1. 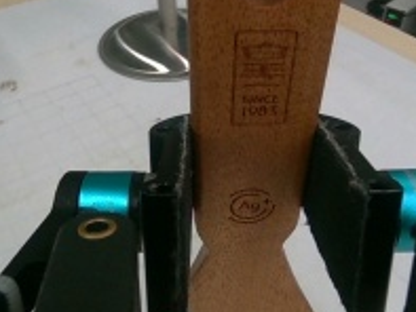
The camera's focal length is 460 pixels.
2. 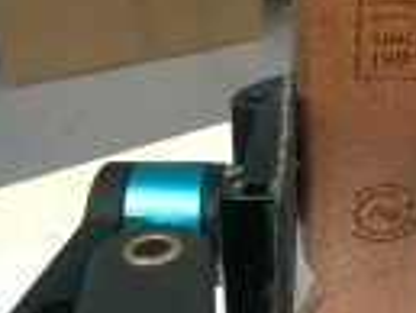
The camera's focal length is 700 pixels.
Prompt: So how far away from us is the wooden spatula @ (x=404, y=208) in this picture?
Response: Approx. 9.5 centimeters

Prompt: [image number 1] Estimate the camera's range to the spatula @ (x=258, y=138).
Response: Approx. 8.9 centimeters

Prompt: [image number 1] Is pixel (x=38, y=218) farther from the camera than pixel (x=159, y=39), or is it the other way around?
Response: Pixel (x=159, y=39)

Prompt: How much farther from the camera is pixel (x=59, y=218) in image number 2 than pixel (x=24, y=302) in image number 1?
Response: 48.2 centimeters

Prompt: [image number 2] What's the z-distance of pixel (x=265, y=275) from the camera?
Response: Approx. 7.5 centimeters

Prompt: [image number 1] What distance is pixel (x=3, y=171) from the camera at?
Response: Approx. 34.1 centimeters

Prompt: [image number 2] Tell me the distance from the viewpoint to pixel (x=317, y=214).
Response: Approx. 9.7 centimeters

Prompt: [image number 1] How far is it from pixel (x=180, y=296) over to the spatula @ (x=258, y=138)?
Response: Approx. 3.3 centimeters

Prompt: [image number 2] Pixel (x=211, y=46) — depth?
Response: Approx. 207.2 centimeters

